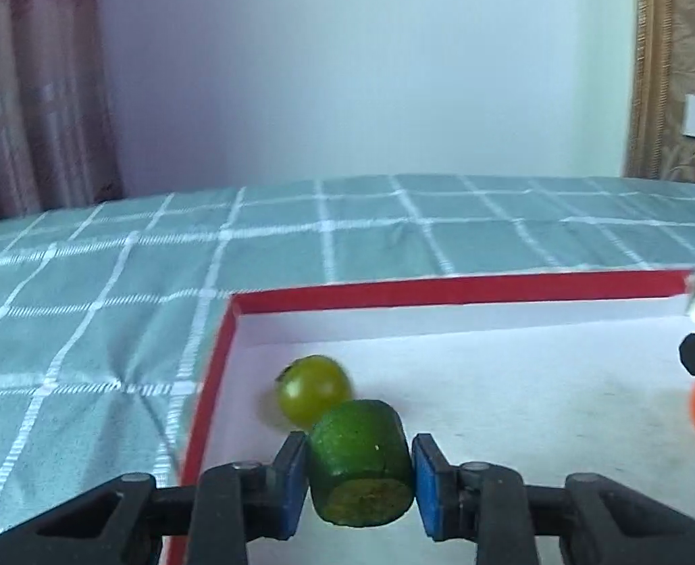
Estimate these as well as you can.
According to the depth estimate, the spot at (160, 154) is 119 centimetres from the camera.
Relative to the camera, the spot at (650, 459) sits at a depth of 20 centimetres.
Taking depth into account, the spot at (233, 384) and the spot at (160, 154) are 109 centimetres apart.
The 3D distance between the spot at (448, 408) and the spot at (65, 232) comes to 46 centimetres.
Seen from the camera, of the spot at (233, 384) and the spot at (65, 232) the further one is the spot at (65, 232).
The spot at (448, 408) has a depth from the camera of 24 centimetres.
